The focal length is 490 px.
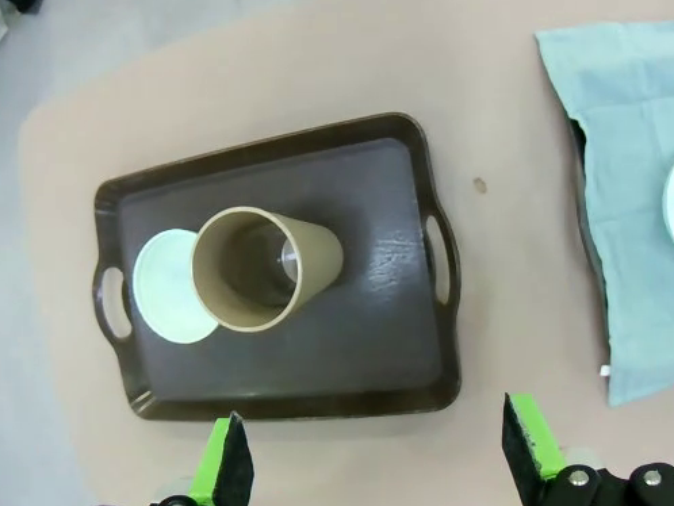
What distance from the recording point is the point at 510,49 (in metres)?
0.434

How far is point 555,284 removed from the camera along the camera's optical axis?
0.438 m

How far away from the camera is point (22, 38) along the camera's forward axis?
1.755 m

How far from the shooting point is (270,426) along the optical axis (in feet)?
1.720

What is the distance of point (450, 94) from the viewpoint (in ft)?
1.486

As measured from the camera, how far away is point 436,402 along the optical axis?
44.8cm

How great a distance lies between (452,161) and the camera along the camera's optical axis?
457mm

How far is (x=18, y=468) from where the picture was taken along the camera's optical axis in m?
1.889

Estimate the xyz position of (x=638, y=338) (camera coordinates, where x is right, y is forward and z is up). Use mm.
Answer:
(281, 396, -83)

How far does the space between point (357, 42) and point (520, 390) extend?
0.389 meters

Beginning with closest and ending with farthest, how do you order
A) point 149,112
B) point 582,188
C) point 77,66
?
point 582,188
point 149,112
point 77,66

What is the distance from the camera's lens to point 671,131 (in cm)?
38.9

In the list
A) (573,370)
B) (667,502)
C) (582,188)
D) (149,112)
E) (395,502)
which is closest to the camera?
(667,502)

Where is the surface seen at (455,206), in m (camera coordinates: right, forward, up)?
(0.113, 0.459, 0.044)

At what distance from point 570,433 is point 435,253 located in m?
0.236

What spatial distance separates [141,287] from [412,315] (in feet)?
0.929

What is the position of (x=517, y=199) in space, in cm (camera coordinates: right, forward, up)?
(17.1, 44.3, 5.0)

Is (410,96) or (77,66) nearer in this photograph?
(410,96)

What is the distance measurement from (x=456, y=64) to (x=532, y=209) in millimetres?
160

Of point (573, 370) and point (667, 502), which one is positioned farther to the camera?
point (573, 370)

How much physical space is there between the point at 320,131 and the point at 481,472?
1.267ft

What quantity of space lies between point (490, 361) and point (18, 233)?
1.996m
